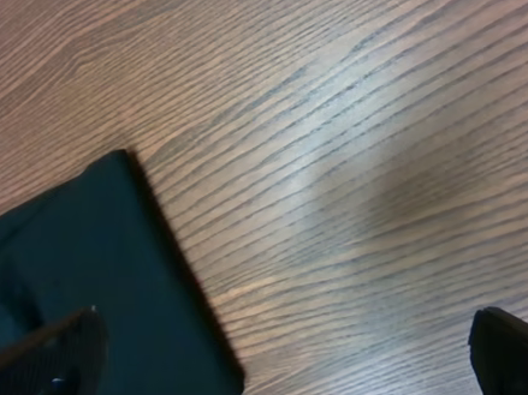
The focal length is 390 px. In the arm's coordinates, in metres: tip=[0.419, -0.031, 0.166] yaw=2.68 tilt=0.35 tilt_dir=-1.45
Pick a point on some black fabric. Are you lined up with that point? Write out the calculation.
Black fabric: pixel (76, 252)
Going straight down, the gripper lands at: (339, 202)
Gap right in the image ≈ -0.210 m
Gap up in the image ≈ -0.051 m
Image right, in the arm's axes = (cos(yaw), sin(yaw)) = (cos(2.68), sin(2.68)) = (-0.895, 0.445)
Image up, in the arm's axes = (-sin(yaw), cos(yaw)) = (-0.445, -0.895)
Move = gap right × image right + gap up × image up = -0.210 × (-0.895, 0.445) + (-0.051) × (-0.445, -0.895) = (0.211, -0.048) m
Target = tip + move = (0.419, -0.031) + (0.211, -0.048) = (0.630, -0.079) m
Length of the move = √(0.211² + (-0.048)²) = 0.216 m
Lined up (within 0.02 m)? 0.216 ≥ 0.02, so no
